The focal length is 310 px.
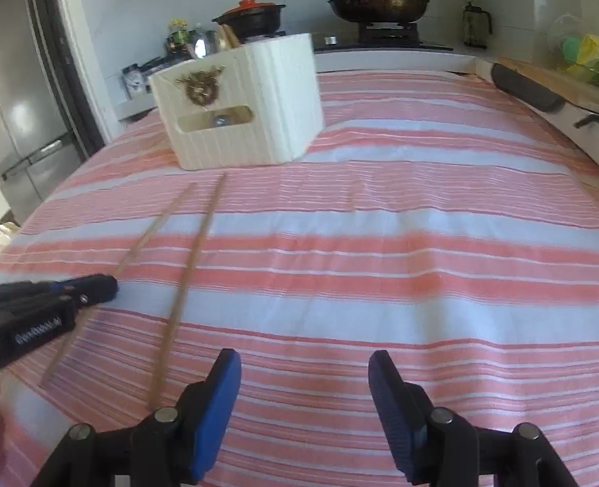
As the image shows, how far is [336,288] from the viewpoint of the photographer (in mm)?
172

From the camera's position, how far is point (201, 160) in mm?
323

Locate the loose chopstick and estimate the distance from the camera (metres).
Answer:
(185, 277), 0.195 metres

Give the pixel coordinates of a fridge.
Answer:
(8, 91)

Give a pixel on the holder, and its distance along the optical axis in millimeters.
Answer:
(249, 112), 271 millimeters

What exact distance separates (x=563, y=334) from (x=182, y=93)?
0.365 metres

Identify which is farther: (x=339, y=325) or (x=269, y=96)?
(x=269, y=96)

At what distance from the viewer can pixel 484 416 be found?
0.322 ft

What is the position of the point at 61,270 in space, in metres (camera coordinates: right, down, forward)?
(-0.239, 0.020, 0.242)

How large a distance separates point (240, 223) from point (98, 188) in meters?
0.293

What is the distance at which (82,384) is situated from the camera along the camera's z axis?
14.1 centimetres

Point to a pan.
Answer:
(379, 3)

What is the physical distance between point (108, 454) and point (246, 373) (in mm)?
87

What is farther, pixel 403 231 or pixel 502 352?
pixel 403 231

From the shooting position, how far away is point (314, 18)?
1015 millimetres

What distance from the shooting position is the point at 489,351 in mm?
122

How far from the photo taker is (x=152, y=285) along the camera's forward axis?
0.198 m

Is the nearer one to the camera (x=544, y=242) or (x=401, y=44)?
(x=544, y=242)

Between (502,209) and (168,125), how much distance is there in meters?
0.335

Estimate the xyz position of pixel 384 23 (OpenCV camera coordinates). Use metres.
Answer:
(0.261, -0.701, 0.763)

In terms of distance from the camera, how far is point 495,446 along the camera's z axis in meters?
0.057

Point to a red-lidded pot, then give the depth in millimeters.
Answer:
(254, 15), 775 millimeters
